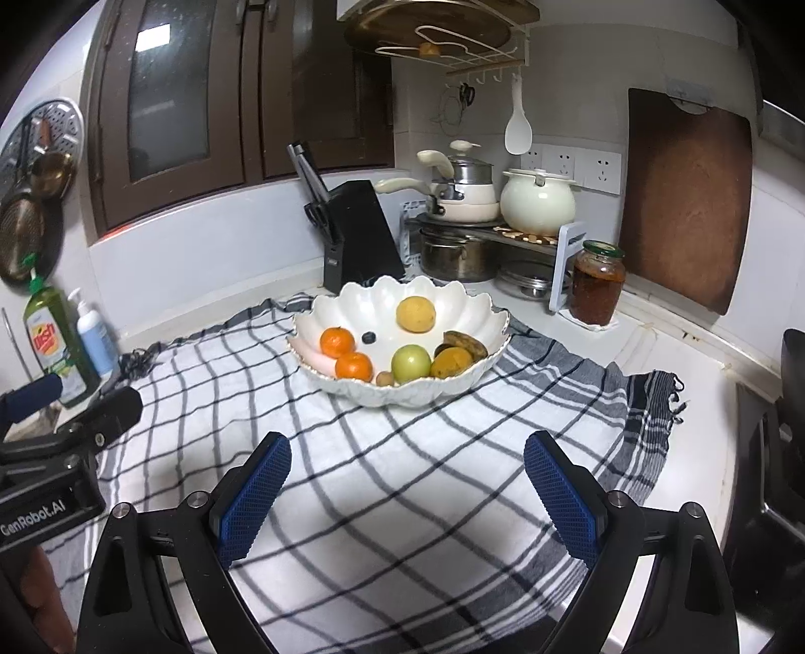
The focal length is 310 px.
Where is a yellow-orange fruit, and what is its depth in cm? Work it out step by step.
Position in the image: (451, 363)
Opposite edges: (430, 371), (469, 353)
Apparent size = √((469 − 430)² + (371 − 353)²) = 43 px
Actual size ≈ 4.8 cm
Distance from the camera = focal length × actual size / apparent size = 310 × 4.8 / 43 = 34.6 cm
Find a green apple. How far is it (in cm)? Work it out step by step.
Position in the image: (411, 363)
Opposite edges: (391, 369), (429, 357)
Apparent size = √((429 − 391)² + (369 − 357)²) = 40 px
Actual size ≈ 4.8 cm
Distance from the camera = focal length × actual size / apparent size = 310 × 4.8 / 40 = 37.2 cm
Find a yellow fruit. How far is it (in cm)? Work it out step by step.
Position in the image: (415, 314)
Opposite edges: (395, 314), (435, 314)
Apparent size = 435 − 395 = 40 px
Actual size ≈ 6.0 cm
Distance from the camera = focal length × actual size / apparent size = 310 × 6.0 / 40 = 46.5 cm
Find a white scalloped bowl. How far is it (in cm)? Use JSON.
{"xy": [453, 297], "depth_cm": 48.7}
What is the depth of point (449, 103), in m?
0.594
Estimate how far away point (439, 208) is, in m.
0.623
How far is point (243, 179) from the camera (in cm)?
54.4
